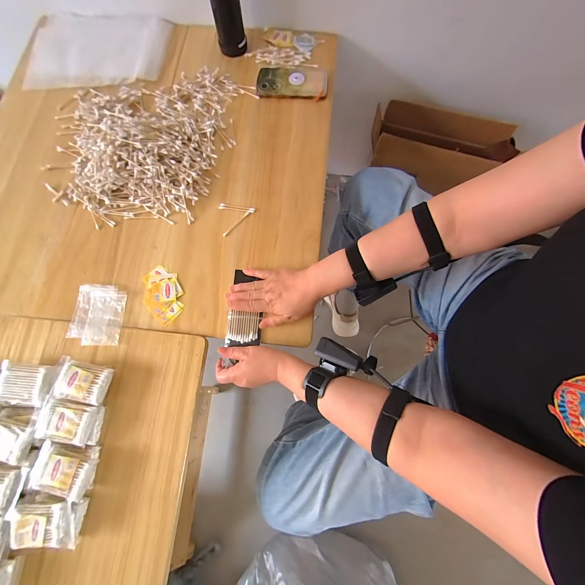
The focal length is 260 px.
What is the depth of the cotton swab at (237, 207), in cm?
54.4
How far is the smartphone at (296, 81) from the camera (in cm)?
61.5
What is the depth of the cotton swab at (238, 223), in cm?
53.6
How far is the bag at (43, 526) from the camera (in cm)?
39.7
